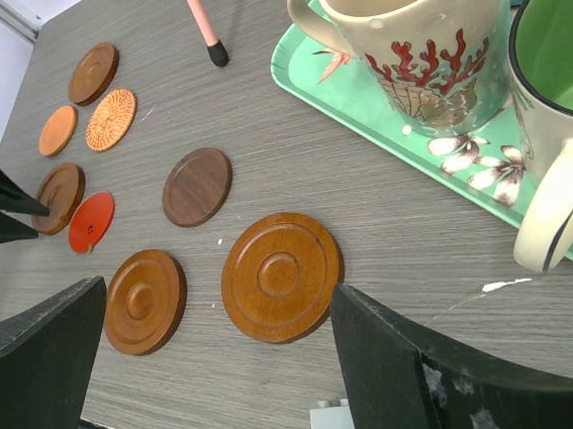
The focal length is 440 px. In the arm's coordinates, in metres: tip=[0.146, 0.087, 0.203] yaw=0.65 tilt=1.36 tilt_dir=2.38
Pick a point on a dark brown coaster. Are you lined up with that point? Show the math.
Dark brown coaster: at (197, 186)
Spot straight below the gripper: (393, 365)
Error right in the picture ~ -0.168 m
Error up in the picture ~ 0.197 m
Picture right, in the arm's axes = (cos(yaw), sin(yaw)) = (cos(0.65), sin(0.65)) = (0.796, 0.605)
Picture up, in the arm's axes = (-sin(yaw), cos(yaw)) = (-0.605, 0.796)
Move = error right * picture right + error up * picture up = -0.168 * (0.796, 0.605) + 0.197 * (-0.605, 0.796) = (-0.253, 0.055) m
Target = tip + move = (0.146, 0.087) + (-0.253, 0.055) = (-0.107, 0.142) m
Length of the move = sqrt((-0.253)**2 + 0.055**2) = 0.259 m
Lined up (within 0.02 m)? 0.259 >= 0.02, so no
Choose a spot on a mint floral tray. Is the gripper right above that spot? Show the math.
Mint floral tray: at (474, 162)
Spot straight below the gripper: (393, 365)
Error right in the picture ~ 0.078 m
Error up in the picture ~ 0.130 m
Picture right, in the arm's axes = (cos(yaw), sin(yaw)) = (cos(0.65), sin(0.65)) = (0.796, 0.605)
Picture up, in the arm's axes = (-sin(yaw), cos(yaw)) = (-0.605, 0.796)
Move = error right * picture right + error up * picture up = 0.078 * (0.796, 0.605) + 0.130 * (-0.605, 0.796) = (-0.017, 0.151) m
Target = tip + move = (0.146, 0.087) + (-0.017, 0.151) = (0.129, 0.238) m
Length of the move = sqrt((-0.017)**2 + 0.151**2) = 0.152 m
Lined up (within 0.02 m)? 0.152 >= 0.02, so no
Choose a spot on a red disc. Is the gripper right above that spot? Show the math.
Red disc: at (93, 214)
Spot straight below the gripper: (393, 365)
Error right in the picture ~ -0.341 m
Error up in the picture ~ 0.218 m
Picture right, in the arm's axes = (cos(yaw), sin(yaw)) = (cos(0.65), sin(0.65)) = (0.796, 0.605)
Picture up, in the arm's axes = (-sin(yaw), cos(yaw)) = (-0.605, 0.796)
Move = error right * picture right + error up * picture up = -0.341 * (0.796, 0.605) + 0.218 * (-0.605, 0.796) = (-0.403, -0.033) m
Target = tip + move = (0.146, 0.087) + (-0.403, -0.033) = (-0.257, 0.054) m
Length of the move = sqrt((-0.403)**2 + (-0.033)**2) = 0.404 m
Lined up (within 0.02 m)? 0.404 >= 0.02, so no
